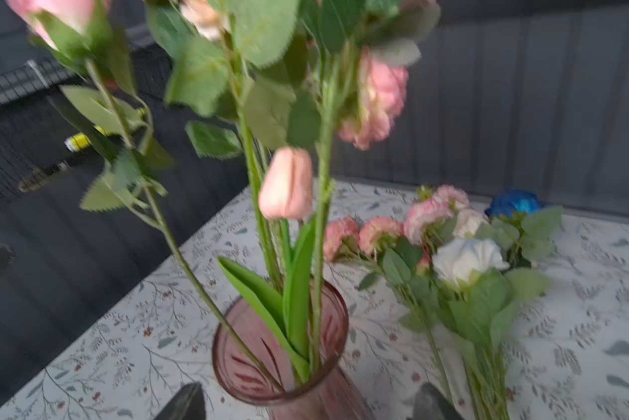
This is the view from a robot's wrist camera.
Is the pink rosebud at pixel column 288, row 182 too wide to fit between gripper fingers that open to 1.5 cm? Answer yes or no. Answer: yes
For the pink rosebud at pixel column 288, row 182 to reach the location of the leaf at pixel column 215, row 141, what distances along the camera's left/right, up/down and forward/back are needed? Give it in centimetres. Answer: left by 5.9 cm, then up by 3.4 cm, then forward by 5.3 cm
